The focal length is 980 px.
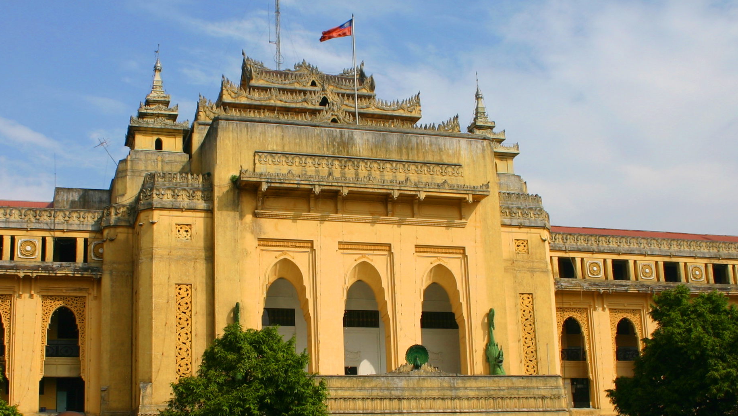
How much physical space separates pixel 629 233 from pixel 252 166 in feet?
77.6

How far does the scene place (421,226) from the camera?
3954 centimetres

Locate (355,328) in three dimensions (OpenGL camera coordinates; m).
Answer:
(-0.56, -5.14, -41.72)

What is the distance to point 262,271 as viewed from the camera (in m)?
37.4

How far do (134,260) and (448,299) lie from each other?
538 inches

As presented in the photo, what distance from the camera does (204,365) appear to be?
30456 mm

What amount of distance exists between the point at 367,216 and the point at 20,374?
595 inches

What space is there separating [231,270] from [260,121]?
617 cm

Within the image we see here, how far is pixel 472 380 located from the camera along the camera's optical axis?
34647 mm

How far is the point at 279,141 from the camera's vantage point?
126 feet

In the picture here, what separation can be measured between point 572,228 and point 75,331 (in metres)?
25.6

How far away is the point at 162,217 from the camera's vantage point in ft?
121

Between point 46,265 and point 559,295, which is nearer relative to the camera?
point 46,265

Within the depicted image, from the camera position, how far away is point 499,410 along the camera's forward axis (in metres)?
34.7

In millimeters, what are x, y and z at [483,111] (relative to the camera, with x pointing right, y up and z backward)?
(6518, 5528, -56848)

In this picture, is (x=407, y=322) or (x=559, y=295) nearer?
(x=407, y=322)

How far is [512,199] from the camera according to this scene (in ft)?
146

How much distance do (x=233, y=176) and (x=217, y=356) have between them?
946 centimetres

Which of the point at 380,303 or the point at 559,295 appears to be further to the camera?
the point at 559,295

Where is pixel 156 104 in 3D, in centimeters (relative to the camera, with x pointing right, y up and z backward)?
(-1031, 499, -4716)

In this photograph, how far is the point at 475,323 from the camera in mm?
39271
